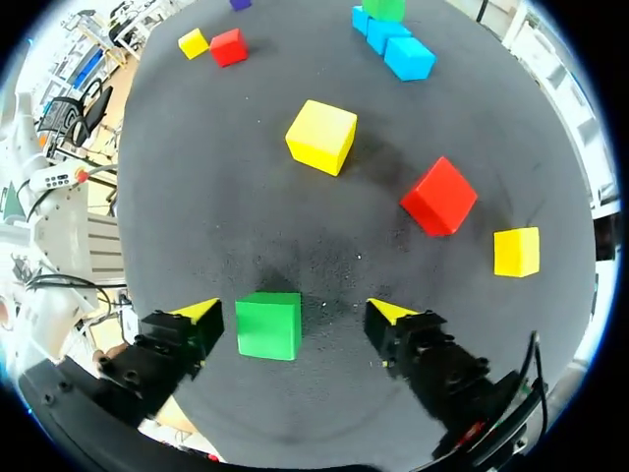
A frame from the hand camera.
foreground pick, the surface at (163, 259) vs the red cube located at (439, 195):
the red cube located at (439, 195)
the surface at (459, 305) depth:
0.101 metres
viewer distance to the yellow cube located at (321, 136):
0.096 metres
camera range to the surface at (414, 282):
0.109 metres
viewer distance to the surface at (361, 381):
0.106 metres
